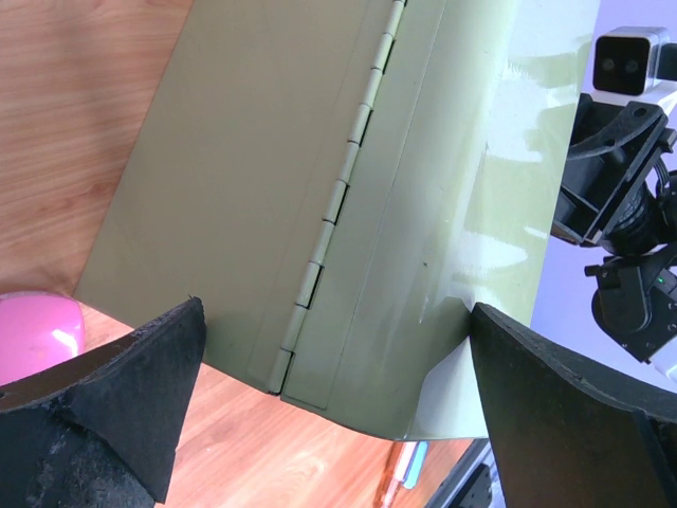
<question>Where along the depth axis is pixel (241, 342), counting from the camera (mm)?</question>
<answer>The depth is 136 mm.</answer>
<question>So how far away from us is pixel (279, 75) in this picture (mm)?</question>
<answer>Its depth is about 162 mm.</answer>
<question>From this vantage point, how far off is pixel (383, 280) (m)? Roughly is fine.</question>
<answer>0.12 m, roughly.</answer>
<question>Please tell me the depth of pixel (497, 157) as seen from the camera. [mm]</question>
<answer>It's about 142 mm away.</answer>
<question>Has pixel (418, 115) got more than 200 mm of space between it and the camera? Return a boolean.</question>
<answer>false</answer>
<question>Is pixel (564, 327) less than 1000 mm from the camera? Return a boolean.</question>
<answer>true</answer>
